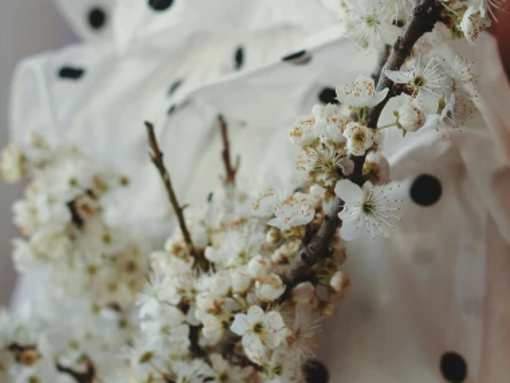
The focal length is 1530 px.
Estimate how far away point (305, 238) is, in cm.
76.7
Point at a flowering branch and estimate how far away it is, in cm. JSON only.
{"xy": [384, 81], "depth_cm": 73.4}
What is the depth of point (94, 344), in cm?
97.7
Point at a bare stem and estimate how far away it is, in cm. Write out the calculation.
Pixel: (173, 198)
Endpoints: (145, 124), (203, 269)
Apparent span = sqrt((203 - 145)^2 + (269 - 124)^2) = 156 px
Real span ≈ 8.3 cm
Distance = focal length * real span / apparent span = 1530 * 8.3 / 156 = 81.4 cm
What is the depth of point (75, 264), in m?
0.952
